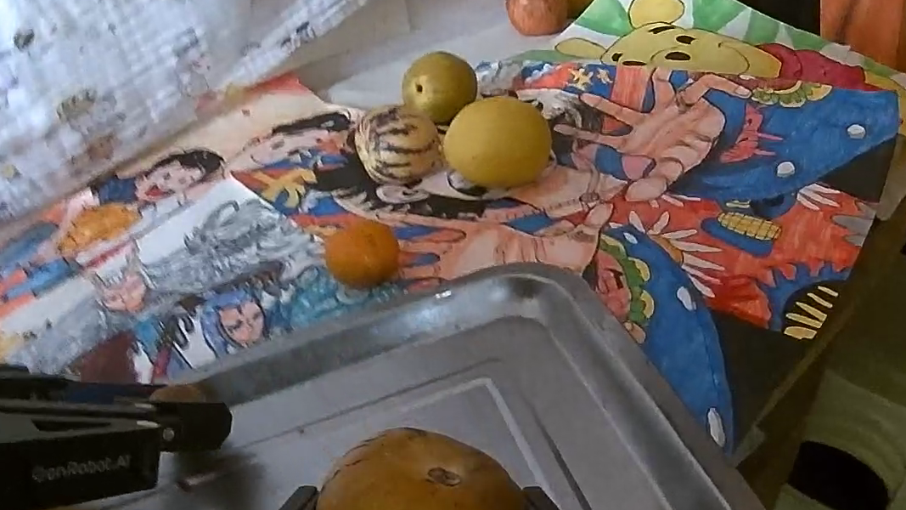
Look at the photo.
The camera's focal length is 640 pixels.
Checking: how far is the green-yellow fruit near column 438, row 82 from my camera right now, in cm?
42.4 cm, roughly.
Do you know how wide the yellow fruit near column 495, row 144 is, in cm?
About 6.1 cm.
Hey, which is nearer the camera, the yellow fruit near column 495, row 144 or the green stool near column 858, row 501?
That's the yellow fruit.
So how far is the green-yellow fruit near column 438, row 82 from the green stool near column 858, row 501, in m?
Roughly 0.649 m.
